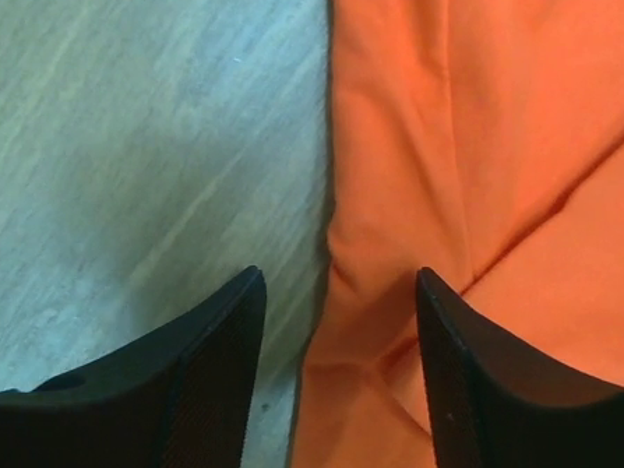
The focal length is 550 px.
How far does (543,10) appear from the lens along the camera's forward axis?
0.527 feet

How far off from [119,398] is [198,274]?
8.9 cm

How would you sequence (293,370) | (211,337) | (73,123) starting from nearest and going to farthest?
(211,337) → (73,123) → (293,370)

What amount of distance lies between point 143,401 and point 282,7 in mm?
114

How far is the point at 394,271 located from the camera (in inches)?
6.16

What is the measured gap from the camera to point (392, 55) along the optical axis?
0.493 ft

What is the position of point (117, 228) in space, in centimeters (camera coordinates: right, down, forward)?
(-5.0, -0.2, 14.7)

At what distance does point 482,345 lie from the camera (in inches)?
3.47

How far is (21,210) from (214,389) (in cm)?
7.6

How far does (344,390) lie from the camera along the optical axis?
16.2 cm

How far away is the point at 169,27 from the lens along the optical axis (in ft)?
0.468

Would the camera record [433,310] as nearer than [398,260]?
Yes

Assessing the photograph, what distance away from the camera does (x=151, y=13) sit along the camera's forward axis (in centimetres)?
14.1

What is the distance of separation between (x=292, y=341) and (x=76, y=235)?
0.212ft

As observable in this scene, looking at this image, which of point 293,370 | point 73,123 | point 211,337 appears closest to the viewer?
point 211,337

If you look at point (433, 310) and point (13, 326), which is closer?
point (433, 310)

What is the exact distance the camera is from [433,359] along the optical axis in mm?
110

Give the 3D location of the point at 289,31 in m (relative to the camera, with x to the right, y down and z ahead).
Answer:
(-0.006, -0.056, 0.149)

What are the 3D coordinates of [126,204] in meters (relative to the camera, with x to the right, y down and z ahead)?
(-0.048, -0.008, 0.146)

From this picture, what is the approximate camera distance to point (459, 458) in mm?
84

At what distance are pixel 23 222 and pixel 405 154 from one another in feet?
0.333

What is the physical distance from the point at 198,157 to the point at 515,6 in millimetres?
103
